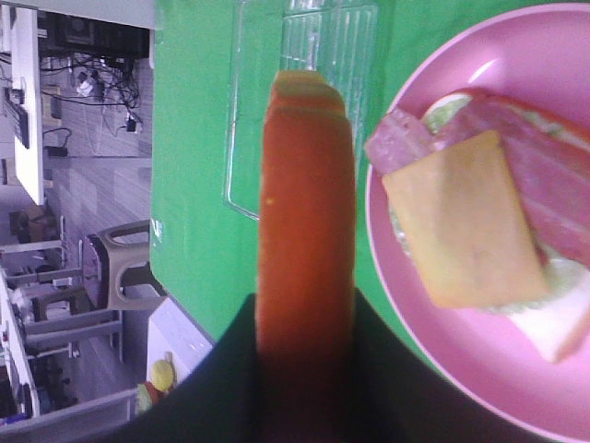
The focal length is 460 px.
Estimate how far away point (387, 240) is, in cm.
30.3
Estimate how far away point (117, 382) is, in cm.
316.4
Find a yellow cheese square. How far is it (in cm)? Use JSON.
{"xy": [454, 198], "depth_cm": 25.4}
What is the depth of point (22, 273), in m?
4.09
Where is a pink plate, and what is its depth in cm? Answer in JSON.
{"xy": [527, 54], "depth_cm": 24.5}
